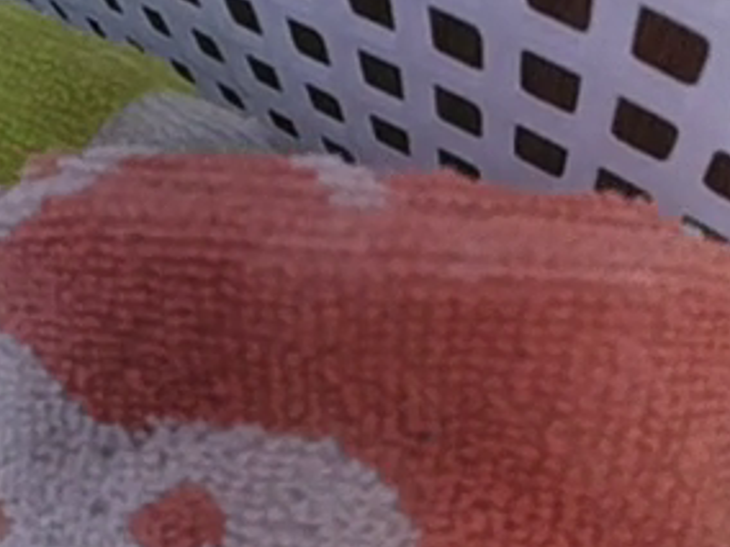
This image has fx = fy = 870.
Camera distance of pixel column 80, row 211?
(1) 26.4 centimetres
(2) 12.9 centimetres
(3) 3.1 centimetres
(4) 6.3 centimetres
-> (4) 6.3 centimetres
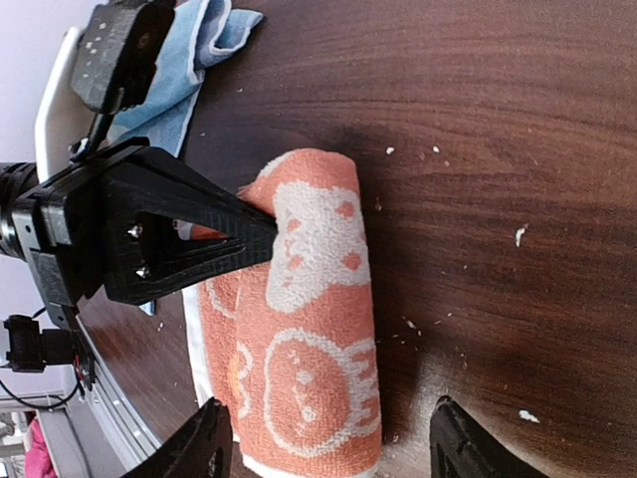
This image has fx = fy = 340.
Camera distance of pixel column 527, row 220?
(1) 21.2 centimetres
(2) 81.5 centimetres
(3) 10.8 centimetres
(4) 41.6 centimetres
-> (3) 10.8 centimetres
